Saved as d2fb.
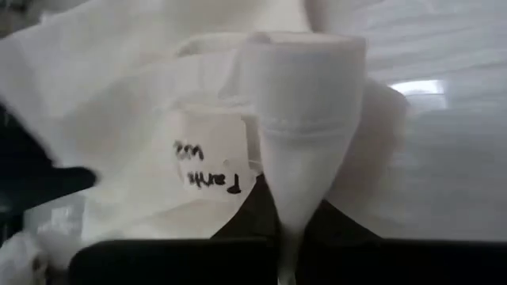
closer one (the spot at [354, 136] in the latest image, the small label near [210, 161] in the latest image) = the spot at [354, 136] in the latest image
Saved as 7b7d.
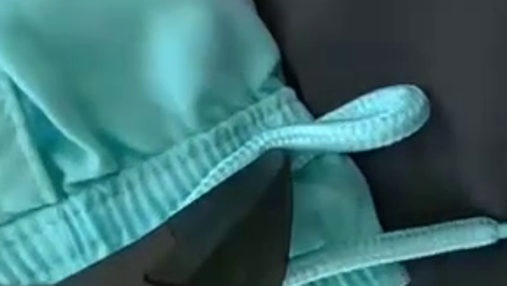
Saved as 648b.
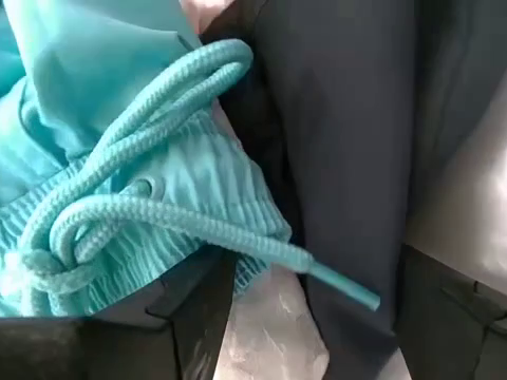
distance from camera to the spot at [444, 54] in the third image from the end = 9.0 cm
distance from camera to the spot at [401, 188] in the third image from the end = 9.6 cm
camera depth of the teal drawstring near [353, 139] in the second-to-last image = 10.3 cm
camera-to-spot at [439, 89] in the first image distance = 9.0 cm
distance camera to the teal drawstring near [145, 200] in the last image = 8.6 cm
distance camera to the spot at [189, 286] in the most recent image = 7.0 cm
